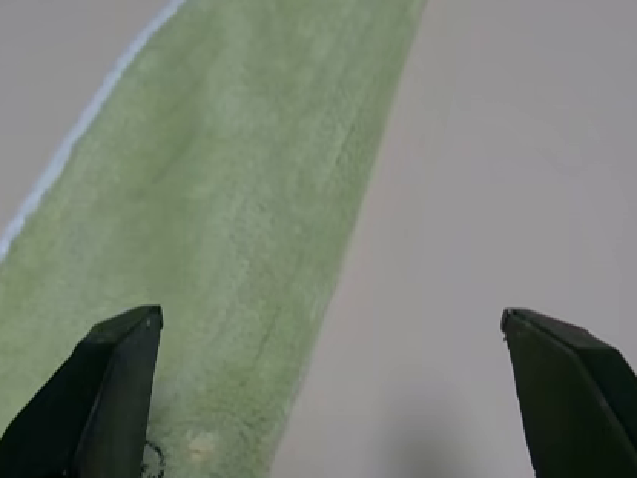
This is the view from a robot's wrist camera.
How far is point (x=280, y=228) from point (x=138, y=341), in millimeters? About 116mm, straight-line.
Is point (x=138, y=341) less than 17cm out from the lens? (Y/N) Y
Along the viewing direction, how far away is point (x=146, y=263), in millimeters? Depth: 207mm.
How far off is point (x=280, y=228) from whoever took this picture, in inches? I'd estimate 8.6in.
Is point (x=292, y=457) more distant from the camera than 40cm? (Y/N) N
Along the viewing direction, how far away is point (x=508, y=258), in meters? The depth is 0.227m.
